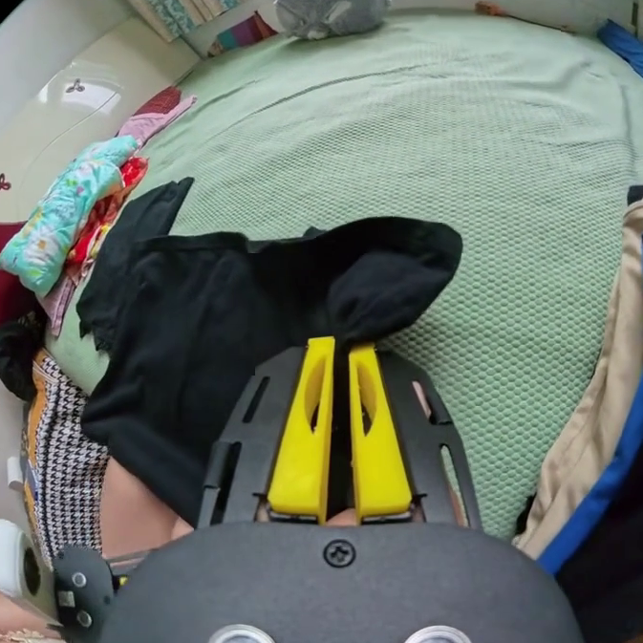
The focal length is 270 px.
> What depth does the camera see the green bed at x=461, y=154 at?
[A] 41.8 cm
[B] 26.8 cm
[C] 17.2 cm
[B] 26.8 cm
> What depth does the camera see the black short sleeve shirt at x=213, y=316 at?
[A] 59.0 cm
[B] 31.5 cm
[B] 31.5 cm
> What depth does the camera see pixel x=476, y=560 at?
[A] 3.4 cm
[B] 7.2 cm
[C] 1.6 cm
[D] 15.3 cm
[A] 3.4 cm
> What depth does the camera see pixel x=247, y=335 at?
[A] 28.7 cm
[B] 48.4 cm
[A] 28.7 cm
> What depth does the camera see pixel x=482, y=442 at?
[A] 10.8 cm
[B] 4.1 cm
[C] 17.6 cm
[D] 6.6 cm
[C] 17.6 cm
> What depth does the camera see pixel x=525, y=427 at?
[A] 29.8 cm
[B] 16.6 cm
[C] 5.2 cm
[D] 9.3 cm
[B] 16.6 cm
